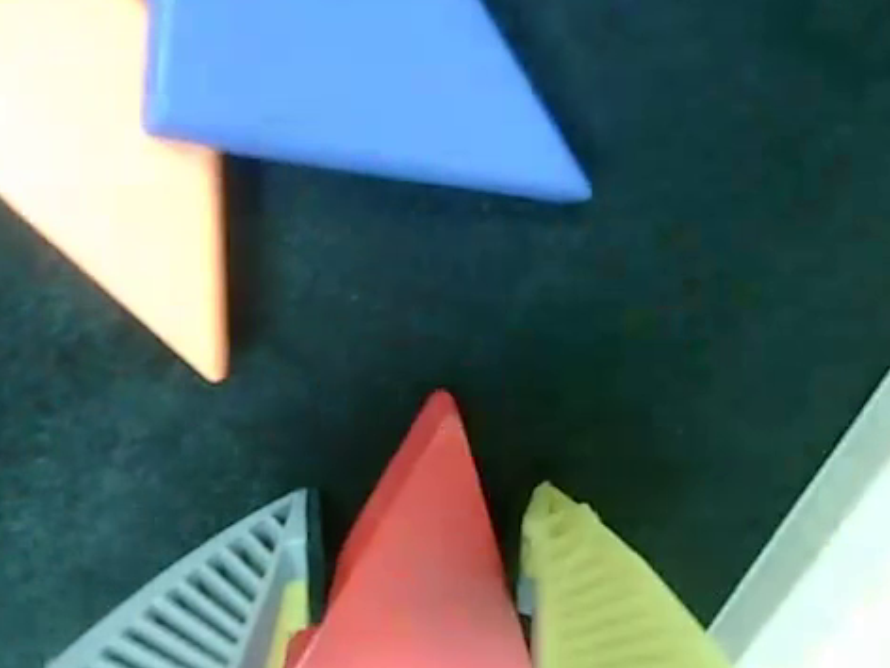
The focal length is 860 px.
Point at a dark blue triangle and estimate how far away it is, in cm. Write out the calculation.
Location: (357, 57)
Endpoints: (151, 22), (525, 75)
Size in pixels = sqrt((525 - 151)**2 + (75 - 22)**2) = 378 px
True size ~ 3.8 cm
Depth = focal length * true size / size in pixels = 860 * 3.8 / 378 = 8.6 cm
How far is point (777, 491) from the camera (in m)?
0.117
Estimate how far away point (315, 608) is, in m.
0.115
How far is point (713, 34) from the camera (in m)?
0.093
